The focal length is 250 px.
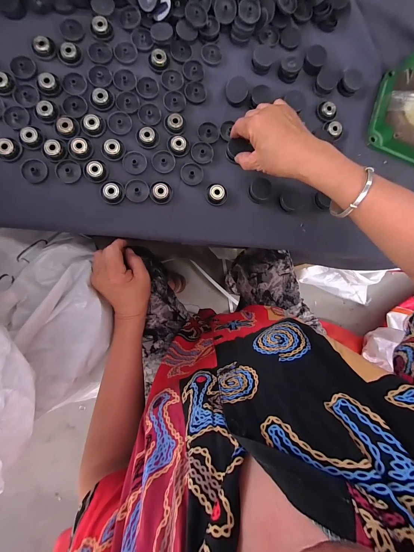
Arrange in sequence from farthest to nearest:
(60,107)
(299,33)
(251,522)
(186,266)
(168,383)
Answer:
(186,266) → (299,33) → (60,107) → (168,383) → (251,522)

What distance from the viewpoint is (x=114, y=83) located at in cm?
36.5

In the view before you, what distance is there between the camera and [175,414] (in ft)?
0.879

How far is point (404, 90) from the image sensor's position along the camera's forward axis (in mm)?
391

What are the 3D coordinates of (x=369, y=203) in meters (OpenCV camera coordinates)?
(0.184, -0.082, 0.278)

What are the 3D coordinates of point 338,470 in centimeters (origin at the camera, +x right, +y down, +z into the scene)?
(8.5, 12.6, 15.9)

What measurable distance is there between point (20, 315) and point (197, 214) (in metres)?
0.282

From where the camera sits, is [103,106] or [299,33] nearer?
[103,106]

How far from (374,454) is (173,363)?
26.4 cm

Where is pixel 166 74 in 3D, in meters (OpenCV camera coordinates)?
(-0.062, -0.306, 0.372)

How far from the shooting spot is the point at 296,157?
0.284 meters

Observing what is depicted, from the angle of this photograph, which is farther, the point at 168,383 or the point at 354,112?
the point at 354,112

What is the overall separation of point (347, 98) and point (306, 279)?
0.558 m

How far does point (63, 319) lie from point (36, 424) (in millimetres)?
571

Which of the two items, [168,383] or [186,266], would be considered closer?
[168,383]

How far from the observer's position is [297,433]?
0.185m

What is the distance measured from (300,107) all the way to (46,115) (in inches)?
14.98

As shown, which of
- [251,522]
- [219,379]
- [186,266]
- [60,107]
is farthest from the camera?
[186,266]

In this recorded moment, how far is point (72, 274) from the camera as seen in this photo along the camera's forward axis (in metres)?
0.376

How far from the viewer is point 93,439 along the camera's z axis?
32.2 centimetres

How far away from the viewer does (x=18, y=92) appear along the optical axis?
1.135 ft

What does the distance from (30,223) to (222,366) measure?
33.9 centimetres

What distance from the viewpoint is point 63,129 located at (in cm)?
34.4
